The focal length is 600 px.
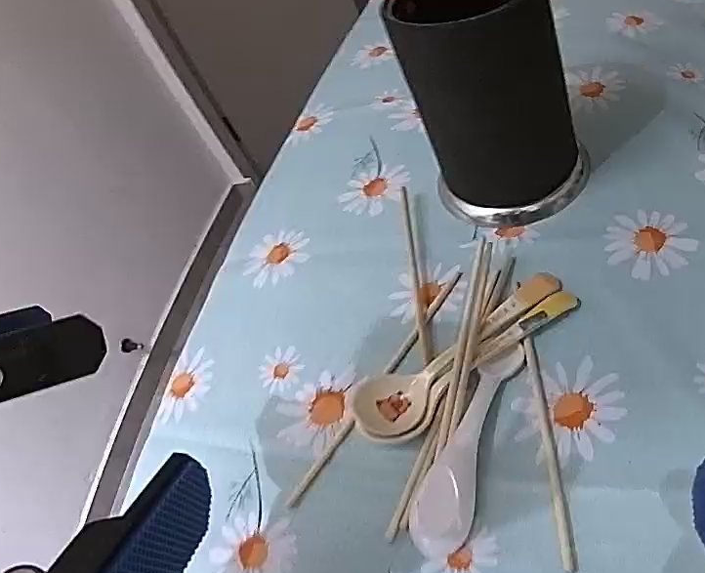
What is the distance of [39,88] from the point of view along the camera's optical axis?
4.633 feet

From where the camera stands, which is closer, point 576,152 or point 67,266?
point 576,152

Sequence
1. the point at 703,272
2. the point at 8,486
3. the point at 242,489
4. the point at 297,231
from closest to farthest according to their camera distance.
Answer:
the point at 703,272, the point at 242,489, the point at 297,231, the point at 8,486

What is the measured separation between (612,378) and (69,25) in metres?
1.701

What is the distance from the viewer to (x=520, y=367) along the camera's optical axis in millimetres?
349

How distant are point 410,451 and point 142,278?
1627 mm

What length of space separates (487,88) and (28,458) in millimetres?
1514

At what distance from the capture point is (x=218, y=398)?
0.432m

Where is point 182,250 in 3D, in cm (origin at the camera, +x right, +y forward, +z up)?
(-57.5, 196.3, 12.0)

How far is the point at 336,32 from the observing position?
1543 mm

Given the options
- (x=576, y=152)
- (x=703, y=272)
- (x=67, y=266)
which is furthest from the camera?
(x=67, y=266)

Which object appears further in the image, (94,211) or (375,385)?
(94,211)

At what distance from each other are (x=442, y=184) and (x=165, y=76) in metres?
1.617

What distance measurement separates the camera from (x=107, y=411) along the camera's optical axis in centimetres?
164.7

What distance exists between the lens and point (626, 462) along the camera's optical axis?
287 millimetres

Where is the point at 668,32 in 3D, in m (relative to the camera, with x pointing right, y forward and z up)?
(0.303, 0.496, 0.257)

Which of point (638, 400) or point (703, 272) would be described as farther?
point (703, 272)

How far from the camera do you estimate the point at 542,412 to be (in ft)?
1.063

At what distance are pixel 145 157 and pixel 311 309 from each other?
1.539 meters

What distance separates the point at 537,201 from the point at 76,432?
152.3 centimetres

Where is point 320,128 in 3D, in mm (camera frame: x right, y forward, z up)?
(-35, 601, 161)

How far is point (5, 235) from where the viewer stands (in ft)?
4.484

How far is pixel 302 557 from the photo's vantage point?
330mm
